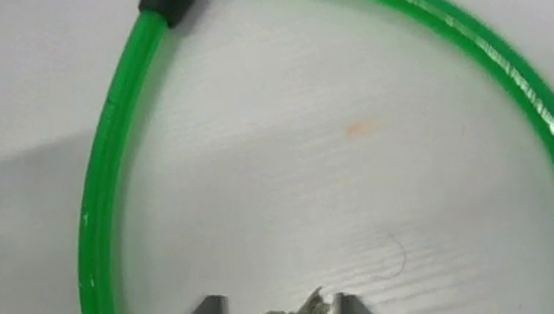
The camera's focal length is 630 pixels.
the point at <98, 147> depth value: 25 cm
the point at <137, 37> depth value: 26 cm
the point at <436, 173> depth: 22 cm
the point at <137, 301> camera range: 23 cm
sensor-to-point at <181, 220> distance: 24 cm
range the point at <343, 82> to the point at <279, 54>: 3 cm
